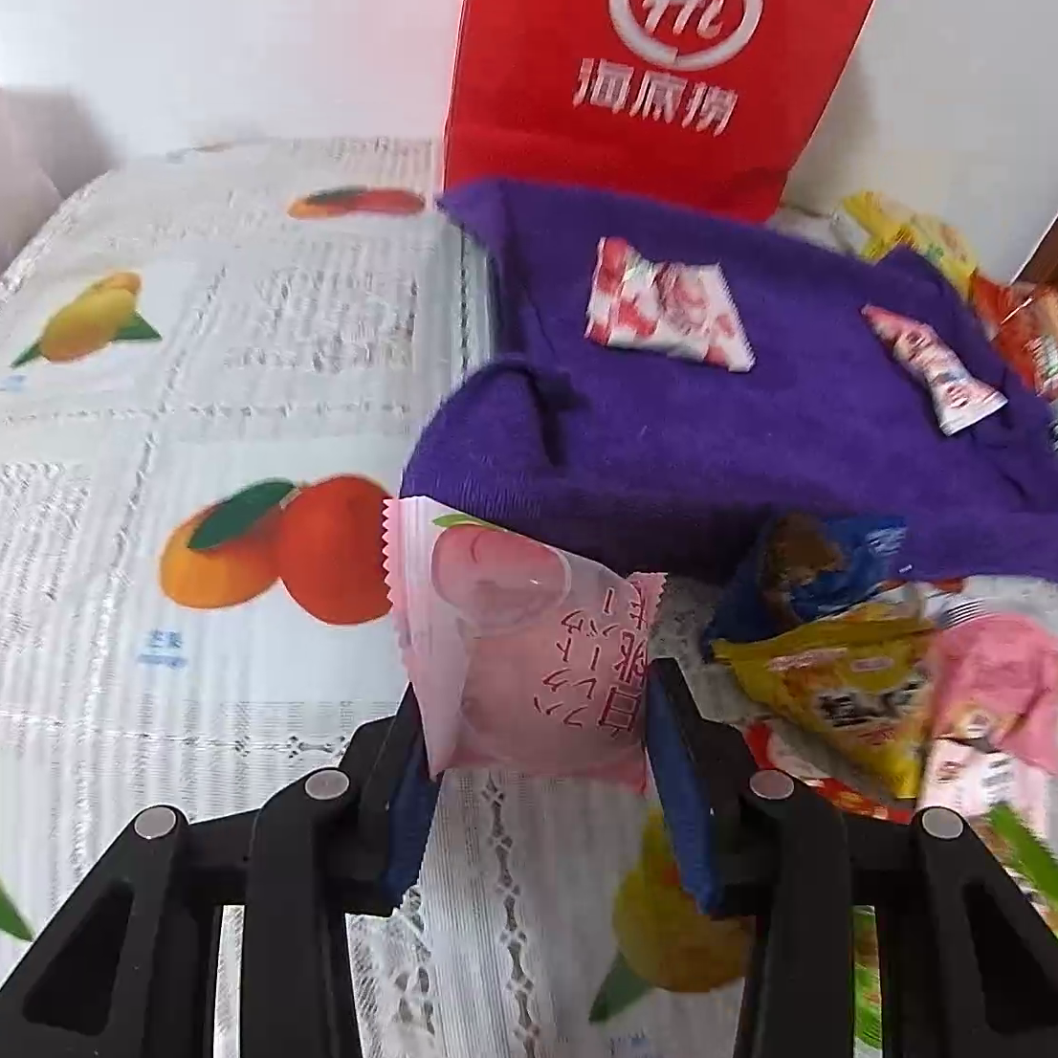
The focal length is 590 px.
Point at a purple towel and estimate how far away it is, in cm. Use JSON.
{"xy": [728, 434], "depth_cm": 23.6}
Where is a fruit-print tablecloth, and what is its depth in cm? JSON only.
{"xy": [107, 451], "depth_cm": 17.7}
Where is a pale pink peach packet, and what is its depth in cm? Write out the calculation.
Location: (527, 623)
Endpoints: (398, 633), (646, 653)
Size in the image = √((646 − 398)² + (653 − 633)²) = 249 px
Actual size ≈ 5.0 cm
Depth = focal length × actual size / size in the image = 590 × 5.0 / 249 = 11.8 cm
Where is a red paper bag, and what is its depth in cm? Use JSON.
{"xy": [652, 32], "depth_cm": 22.8}
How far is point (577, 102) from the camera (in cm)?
26.8
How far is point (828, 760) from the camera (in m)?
0.163
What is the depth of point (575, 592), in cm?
11.5
